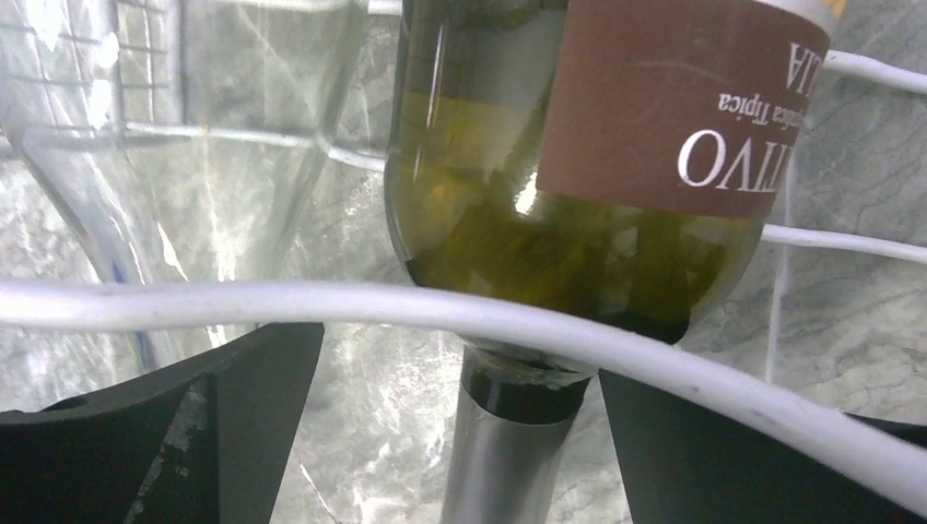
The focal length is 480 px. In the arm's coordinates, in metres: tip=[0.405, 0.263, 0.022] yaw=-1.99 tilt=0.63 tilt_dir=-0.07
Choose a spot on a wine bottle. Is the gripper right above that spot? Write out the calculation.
Wine bottle: pixel (568, 164)
Where the gripper would land: (465, 303)
Gap right in the image ≈ 0.036 m
Gap up in the image ≈ 0.054 m
Image right, in the arm's axes = (cos(yaw), sin(yaw)) = (cos(-1.99), sin(-1.99)) = (-0.407, -0.913)
Image up, in the arm's axes = (-sin(yaw), cos(yaw)) = (0.913, -0.407)
Move = gap right × image right + gap up × image up = 0.036 × (-0.407, -0.913) + 0.054 × (0.913, -0.407) = (0.035, -0.055) m
Goal = tip + move = (0.405, 0.263) + (0.035, -0.055) = (0.440, 0.208) m
Distance to move = √(0.035² + (-0.055)²) = 0.065 m
Lined up (within 0.02 m)? 0.065 ≥ 0.02, so no
